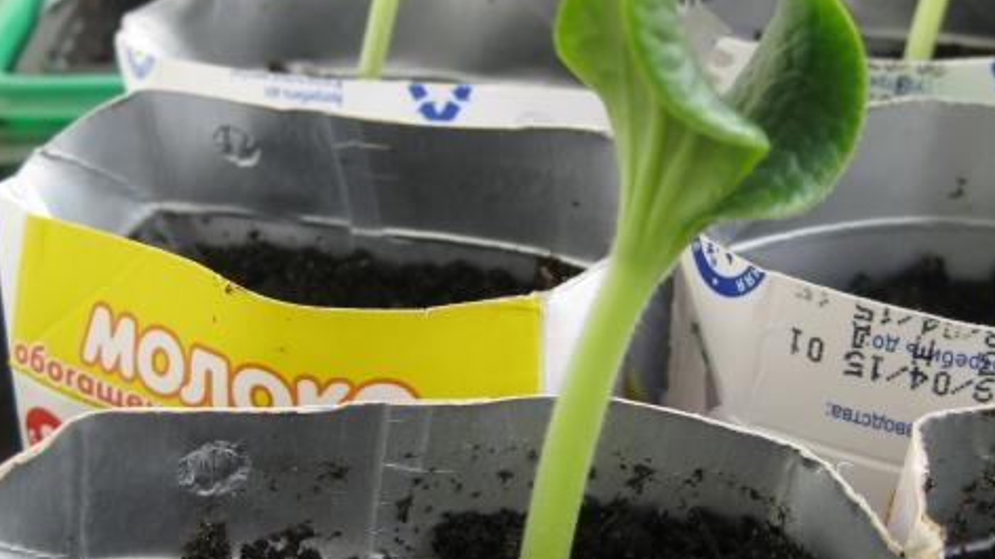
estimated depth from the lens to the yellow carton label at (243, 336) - 0.29 m
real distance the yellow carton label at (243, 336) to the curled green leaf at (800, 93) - 0.09 m
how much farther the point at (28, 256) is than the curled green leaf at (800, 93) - 0.07 m
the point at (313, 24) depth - 0.38 m
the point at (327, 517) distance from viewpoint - 0.27 m
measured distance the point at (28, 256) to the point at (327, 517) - 0.06 m
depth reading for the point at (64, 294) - 0.29 m
